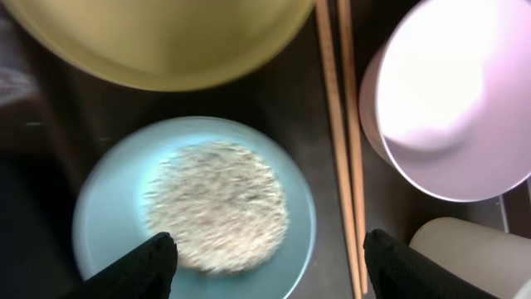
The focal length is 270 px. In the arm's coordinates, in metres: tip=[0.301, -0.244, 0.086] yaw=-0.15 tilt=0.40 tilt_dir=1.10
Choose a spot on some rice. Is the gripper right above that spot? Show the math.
Rice: at (216, 198)
Where the gripper would land: (248, 190)
Offset right in the image ≈ -0.021 m
Offset up in the image ≈ -0.005 m
Image right, in the arm's axes = (cos(yaw), sin(yaw)) = (cos(-0.15), sin(-0.15)) = (0.989, -0.149)
Image up, in the arm's axes = (-sin(yaw), cos(yaw)) = (0.149, 0.989)
Move = offset right · image right + offset up · image up = -0.021 · (0.989, -0.149) + (-0.005) · (0.149, 0.989) = (-0.022, -0.002) m
Target = tip + move = (0.301, -0.244) + (-0.022, -0.002) = (0.279, -0.246) m
Length of the move = √((-0.022)² + (-0.002)²) = 0.022 m
Lined up (within 0.02 m)? 0.022 ≥ 0.02, so no
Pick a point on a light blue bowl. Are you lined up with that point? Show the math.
Light blue bowl: at (109, 231)
Where the gripper would land: (248, 190)
Offset right in the image ≈ -0.084 m
Offset up in the image ≈ -0.021 m
Image right, in the arm's axes = (cos(yaw), sin(yaw)) = (cos(-0.15), sin(-0.15)) = (0.989, -0.149)
Image up, in the arm's axes = (-sin(yaw), cos(yaw)) = (0.149, 0.989)
Move = offset right · image right + offset up · image up = -0.084 · (0.989, -0.149) + (-0.021) · (0.149, 0.989) = (-0.086, -0.008) m
Target = tip + move = (0.301, -0.244) + (-0.086, -0.008) = (0.215, -0.252) m
Length of the move = √((-0.086)² + (-0.008)²) = 0.086 m
Lined up (within 0.02 m)? 0.086 ≥ 0.02, so no
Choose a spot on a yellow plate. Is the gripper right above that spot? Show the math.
Yellow plate: at (153, 45)
Where the gripper would land: (248, 190)
Offset right in the image ≈ -0.060 m
Offset up in the image ≈ 0.092 m
Image right, in the arm's axes = (cos(yaw), sin(yaw)) = (cos(-0.15), sin(-0.15)) = (0.989, -0.149)
Image up, in the arm's axes = (-sin(yaw), cos(yaw)) = (0.149, 0.989)
Move = offset right · image right + offset up · image up = -0.060 · (0.989, -0.149) + 0.092 · (0.149, 0.989) = (-0.046, 0.100) m
Target = tip + move = (0.301, -0.244) + (-0.046, 0.100) = (0.255, -0.144) m
Length of the move = √((-0.046)² + 0.100²) = 0.110 m
Lined up (within 0.02 m)? 0.110 ≥ 0.02, so no
